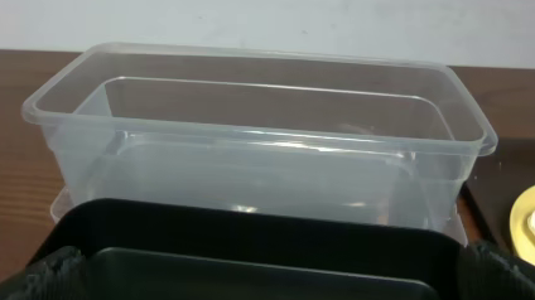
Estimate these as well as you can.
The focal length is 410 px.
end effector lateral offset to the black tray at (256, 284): 0.9 centimetres left
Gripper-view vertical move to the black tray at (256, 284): down
